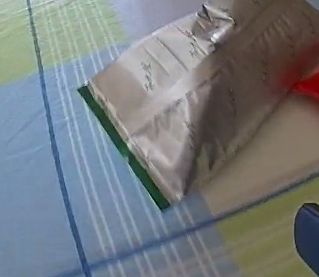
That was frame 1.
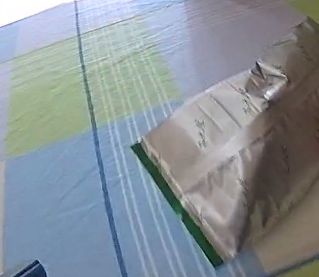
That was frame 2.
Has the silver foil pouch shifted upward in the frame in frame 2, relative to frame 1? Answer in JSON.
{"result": "no"}
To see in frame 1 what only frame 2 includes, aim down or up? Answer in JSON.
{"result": "up"}
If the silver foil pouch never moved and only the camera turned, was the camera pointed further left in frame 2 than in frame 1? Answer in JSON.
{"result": "yes"}
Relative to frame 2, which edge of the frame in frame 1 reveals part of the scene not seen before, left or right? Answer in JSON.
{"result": "right"}
